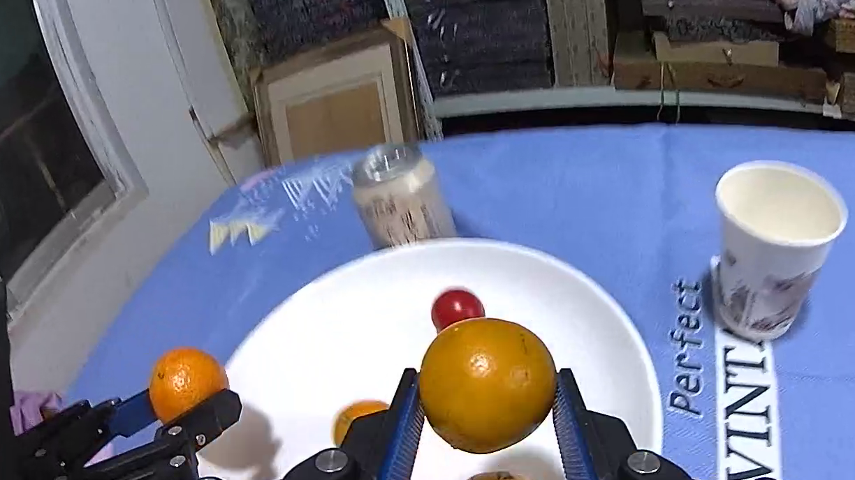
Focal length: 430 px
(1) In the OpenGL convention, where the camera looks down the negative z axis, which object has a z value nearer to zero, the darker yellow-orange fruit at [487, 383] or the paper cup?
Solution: The darker yellow-orange fruit
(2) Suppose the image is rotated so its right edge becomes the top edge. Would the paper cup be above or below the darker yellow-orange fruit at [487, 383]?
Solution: Above
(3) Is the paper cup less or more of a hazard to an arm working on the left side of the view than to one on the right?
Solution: Less
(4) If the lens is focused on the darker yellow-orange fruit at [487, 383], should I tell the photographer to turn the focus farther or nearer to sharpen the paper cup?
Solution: Farther
